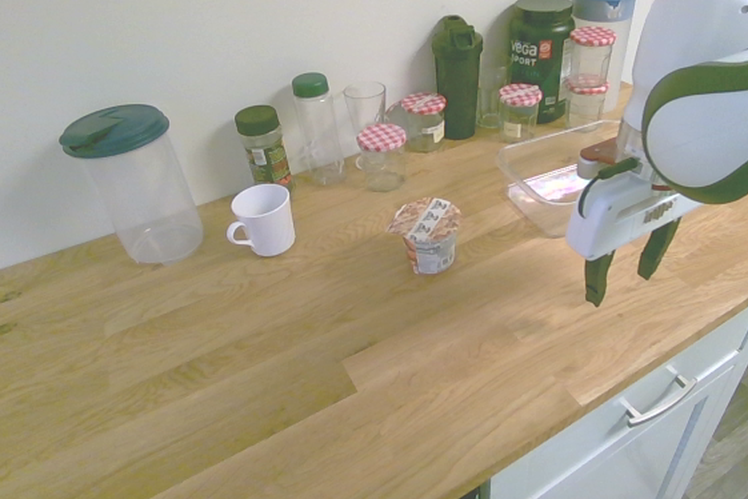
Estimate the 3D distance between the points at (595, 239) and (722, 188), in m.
0.163
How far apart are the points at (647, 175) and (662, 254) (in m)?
0.163
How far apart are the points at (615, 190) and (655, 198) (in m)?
0.071
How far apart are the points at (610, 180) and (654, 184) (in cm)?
5.3
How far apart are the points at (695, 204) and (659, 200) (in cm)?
7.5
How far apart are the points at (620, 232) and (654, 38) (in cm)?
18.8
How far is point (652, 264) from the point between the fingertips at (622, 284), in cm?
4.4
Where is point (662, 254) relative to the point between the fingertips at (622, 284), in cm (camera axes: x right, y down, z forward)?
4.4, -3.8, -1.0
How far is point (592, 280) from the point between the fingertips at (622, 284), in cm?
6.1
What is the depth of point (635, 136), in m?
0.493
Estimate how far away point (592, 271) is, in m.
0.586
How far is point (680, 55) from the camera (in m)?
0.434
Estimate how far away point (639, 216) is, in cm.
53.5
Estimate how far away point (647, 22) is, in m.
0.458
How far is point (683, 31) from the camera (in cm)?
42.6
